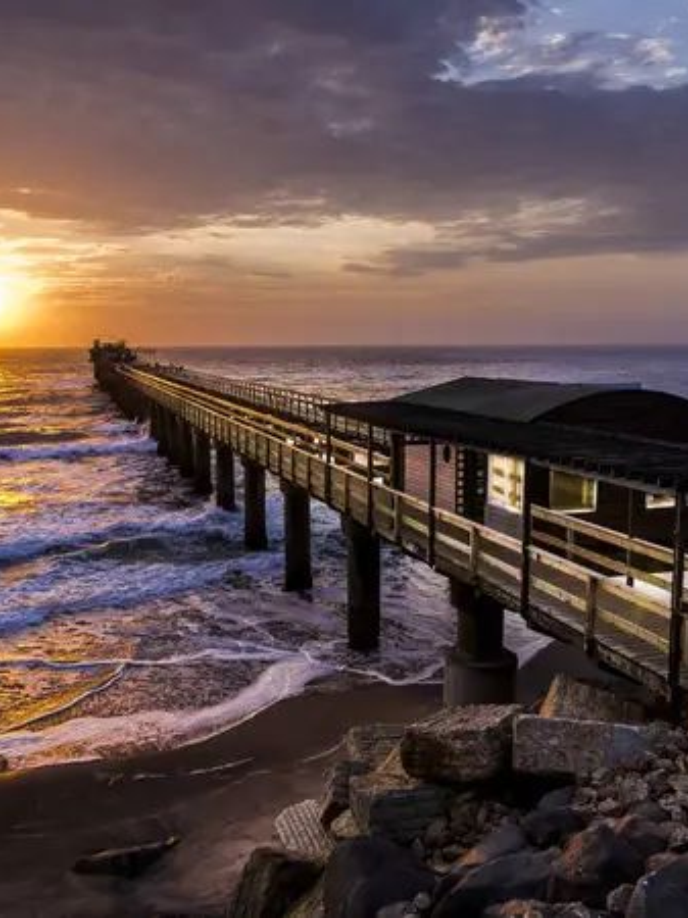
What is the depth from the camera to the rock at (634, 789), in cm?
697.3
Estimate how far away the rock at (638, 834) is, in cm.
612.1
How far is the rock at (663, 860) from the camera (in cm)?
577.3
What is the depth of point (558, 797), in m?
7.281
